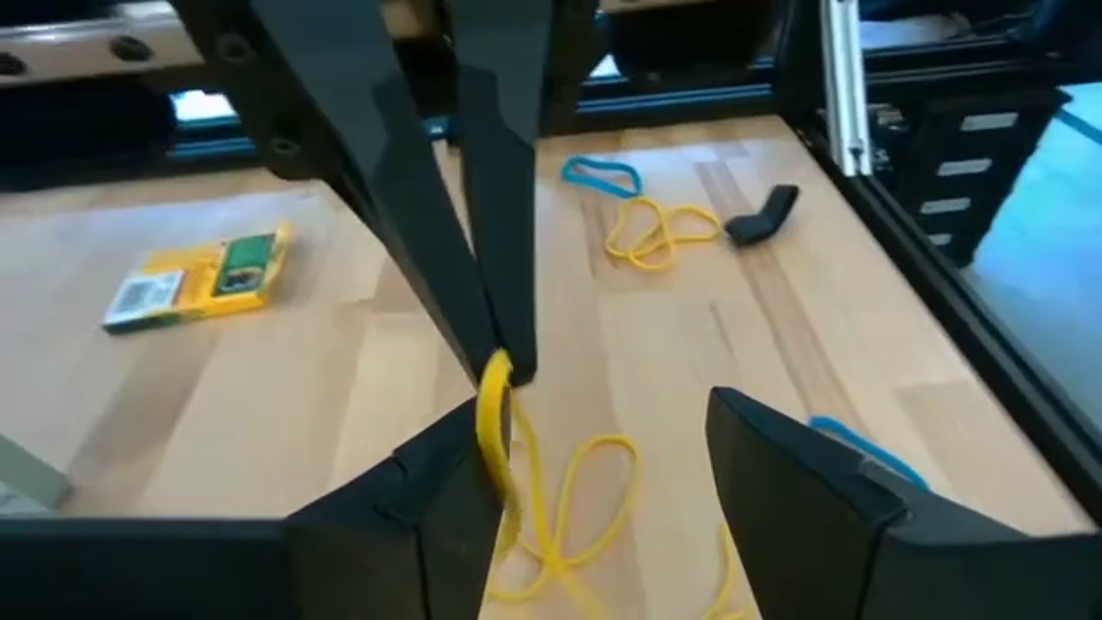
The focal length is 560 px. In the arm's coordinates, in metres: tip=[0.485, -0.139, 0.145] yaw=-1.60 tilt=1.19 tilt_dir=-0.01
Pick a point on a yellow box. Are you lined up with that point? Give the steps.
Yellow box: pixel (209, 281)
Spot straight below the gripper: below the image
Offset right in the image: about -0.251 m
Offset up in the image: about 0.223 m
Image right, in the arm's axes = (cos(yaw), sin(yaw)) = (cos(-1.60), sin(-1.60)) = (-0.029, -1.000)
Image up, in the arm's axes = (-sin(yaw), cos(yaw)) = (1.000, -0.029)
Move = offset right * image right + offset up * image up = -0.251 * (-0.029, -1.000) + 0.223 * (1.000, -0.029) = (0.230, 0.245) m
Target = tip + move = (0.485, -0.139) + (0.230, 0.245) = (0.715, 0.106) m
Distance to move = sqrt(0.230^2 + 0.245^2) = 0.336 m
Lined up (within 0.02 m)? 0.336 >= 0.02, so no
